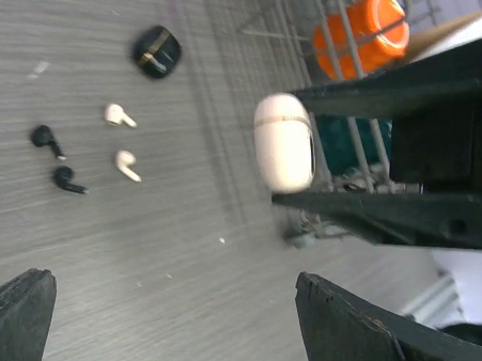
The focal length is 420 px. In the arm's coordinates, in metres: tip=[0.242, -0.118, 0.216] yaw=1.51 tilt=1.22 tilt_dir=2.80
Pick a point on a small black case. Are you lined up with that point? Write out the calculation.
Small black case: at (157, 50)
Going straight down, the gripper lands at: (9, 302)
Offset right in the image ≈ 0.108 m
Offset up in the image ≈ 0.243 m
Image right, in the arm's axes = (cos(yaw), sin(yaw)) = (cos(1.51), sin(1.51)) = (0.061, 0.998)
Image up, in the arm's axes = (-sin(yaw), cos(yaw)) = (-0.998, 0.061)
Move = offset right × image right + offset up × image up = 0.108 × (0.061, 0.998) + 0.243 × (-0.998, 0.061) = (-0.236, 0.123) m
New position = tip + move = (0.242, -0.118) + (-0.236, 0.123) = (0.006, 0.005) m
Distance to move = √((-0.236)² + 0.123²) = 0.266 m
Lined up (within 0.02 m)? 0.266 ≥ 0.02, so no
